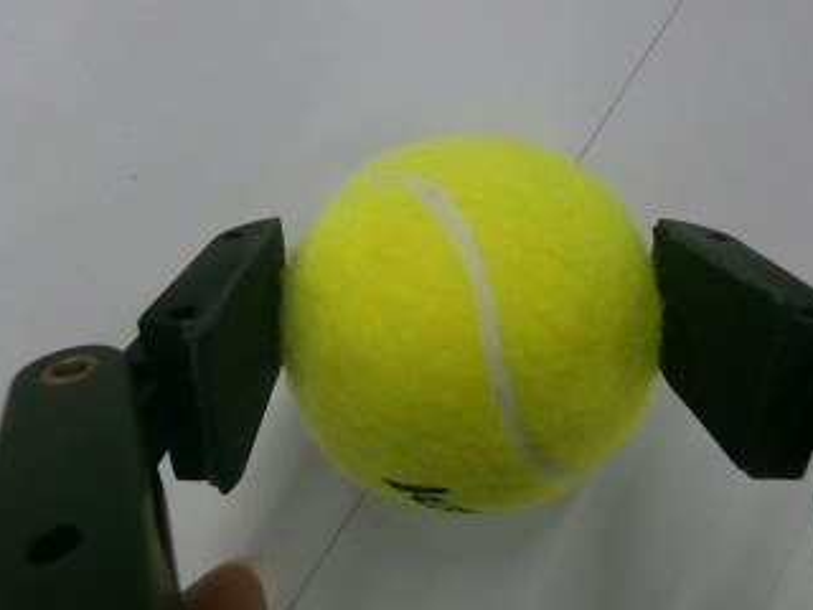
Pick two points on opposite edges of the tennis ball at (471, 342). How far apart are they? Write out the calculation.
Real size ≈ 5.2 cm
Opposite edges: (471, 135), (471, 509)
Size in pixels = 509 − 135 = 374 px
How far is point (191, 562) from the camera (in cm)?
11.9
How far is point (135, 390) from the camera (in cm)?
6.9
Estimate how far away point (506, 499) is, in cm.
7.5
